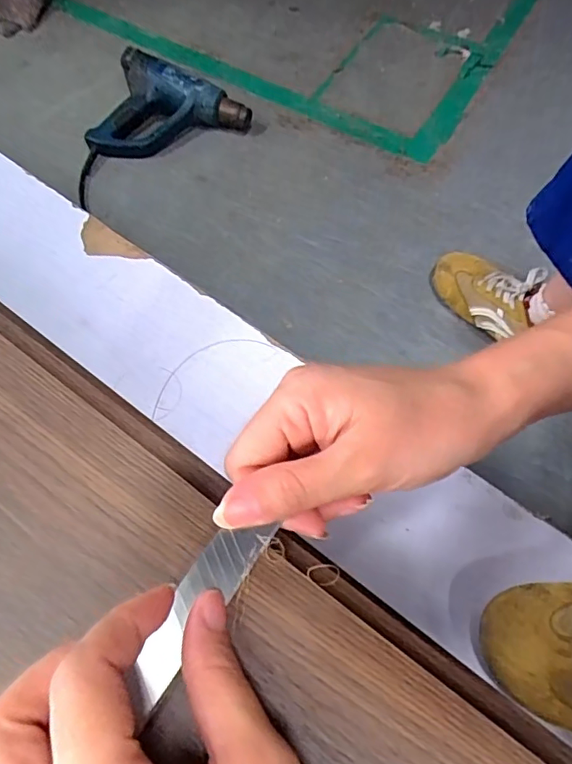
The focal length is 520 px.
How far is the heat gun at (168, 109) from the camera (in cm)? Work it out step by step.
Edges: (121, 65), (251, 125)
Real size ≈ 24.0 cm
Size in pixels = √((251 - 121)² + (125 - 65)²) = 143 px
Distance = focal length × real size / size in pixels = 520 × 24.0 / 143 = 87.3 cm
